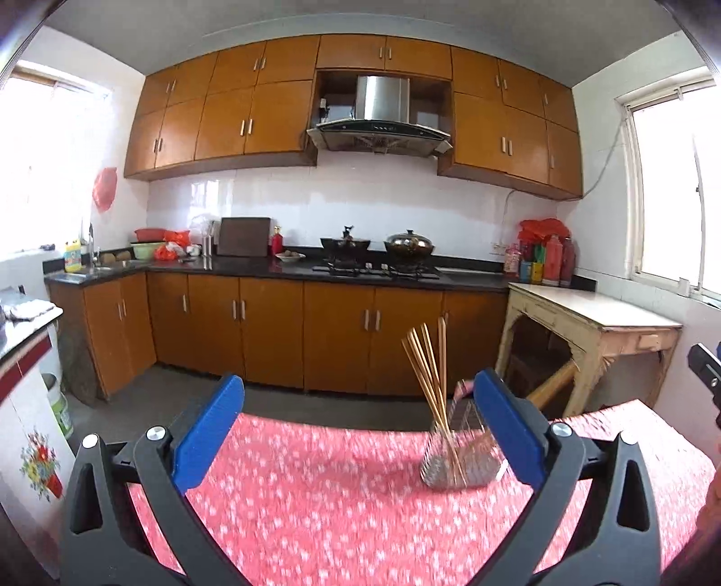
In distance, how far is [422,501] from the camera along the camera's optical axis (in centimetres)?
31.6

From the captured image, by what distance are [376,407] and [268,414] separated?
617 mm

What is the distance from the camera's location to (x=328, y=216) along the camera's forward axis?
6.218 ft

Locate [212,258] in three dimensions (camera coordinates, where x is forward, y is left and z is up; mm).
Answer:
(1775, 1044, 249)

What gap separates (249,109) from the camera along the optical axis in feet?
4.585

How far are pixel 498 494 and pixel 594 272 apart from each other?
1837 mm

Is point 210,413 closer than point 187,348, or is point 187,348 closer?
point 210,413

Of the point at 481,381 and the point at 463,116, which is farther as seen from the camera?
the point at 463,116

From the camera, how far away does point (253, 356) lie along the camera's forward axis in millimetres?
1530

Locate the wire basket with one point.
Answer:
(460, 455)

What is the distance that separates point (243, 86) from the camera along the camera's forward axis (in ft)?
4.443

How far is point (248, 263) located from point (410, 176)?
1.251m

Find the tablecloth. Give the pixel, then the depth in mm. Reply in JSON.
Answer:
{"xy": [338, 505], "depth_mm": 307}

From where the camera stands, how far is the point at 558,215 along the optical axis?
5.968 ft

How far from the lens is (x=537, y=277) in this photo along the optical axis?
1.708 meters

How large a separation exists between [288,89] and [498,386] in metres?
1.905

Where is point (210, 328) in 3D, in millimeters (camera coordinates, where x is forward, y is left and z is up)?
(1495, 900, -212)

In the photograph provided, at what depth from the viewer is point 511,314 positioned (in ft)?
4.420
